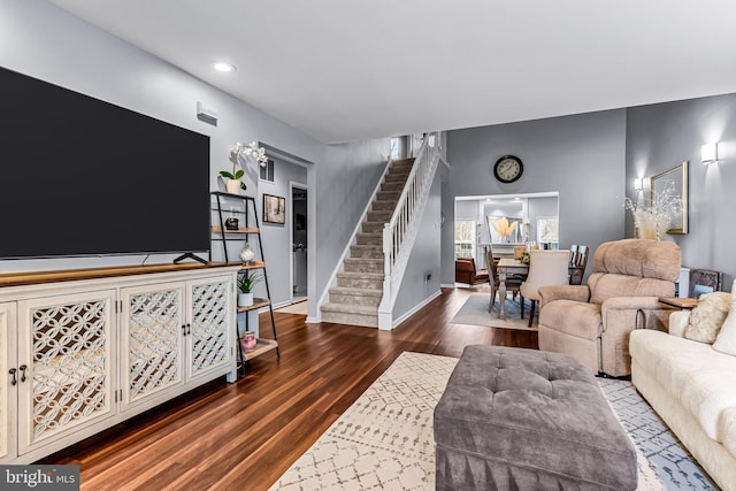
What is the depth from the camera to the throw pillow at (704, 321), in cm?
223.4
